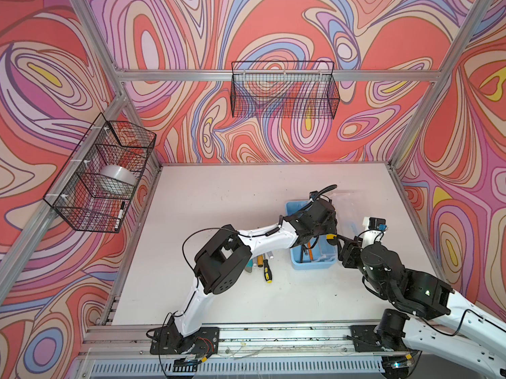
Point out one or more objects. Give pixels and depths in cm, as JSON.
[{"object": "grey tape roll", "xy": [118, 181], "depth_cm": 71.2}]
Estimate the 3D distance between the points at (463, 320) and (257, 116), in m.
0.938
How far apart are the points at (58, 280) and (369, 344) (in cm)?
89.8
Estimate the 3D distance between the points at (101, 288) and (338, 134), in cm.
112.6
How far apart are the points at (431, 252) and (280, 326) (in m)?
0.678
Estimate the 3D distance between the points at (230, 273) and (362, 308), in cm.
55.6
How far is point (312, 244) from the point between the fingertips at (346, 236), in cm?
12.0
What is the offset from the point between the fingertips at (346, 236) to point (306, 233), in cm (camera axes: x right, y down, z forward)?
-12.3, -1.5, -3.9
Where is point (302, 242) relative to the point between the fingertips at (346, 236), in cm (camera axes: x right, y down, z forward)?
-13.4, 0.7, -4.0
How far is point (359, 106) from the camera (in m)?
1.057
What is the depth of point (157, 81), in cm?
95.3
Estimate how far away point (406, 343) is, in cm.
61.9
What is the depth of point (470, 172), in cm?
80.6
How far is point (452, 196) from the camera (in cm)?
88.7
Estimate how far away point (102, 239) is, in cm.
86.0
